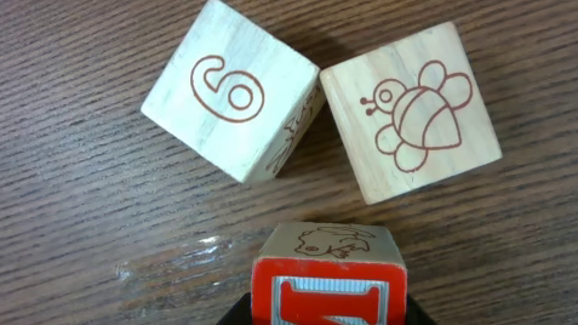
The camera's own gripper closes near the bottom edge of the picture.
Query: find the forward offset of the bee cube seen at x=411, y=112 from the fingertips along the gripper's axis
Tell me briefly.
Result: 0.7 cm forward.
Query: How far left or right should I steer the arm to line up with the bee cube seen at x=411, y=112? Tell me briefly.
Result: Looks like 1.7 cm right.
Query: Estimate the vertical offset, in the gripper's own frame, from the end-effector axis to the bee cube seen at x=411, y=112. Tell me briefly.
Result: 4.8 cm up in the wrist view.
Query: teleop check: sideways distance from claw to the red-M cube seen at x=331, y=297? Tell me briefly.
Result: Roughly 0.1 cm right.
Query: How far does the camera sit from the red-M cube seen at x=331, y=297? Answer in a sentence.
Result: It's roughly 7.7 cm from the lens.
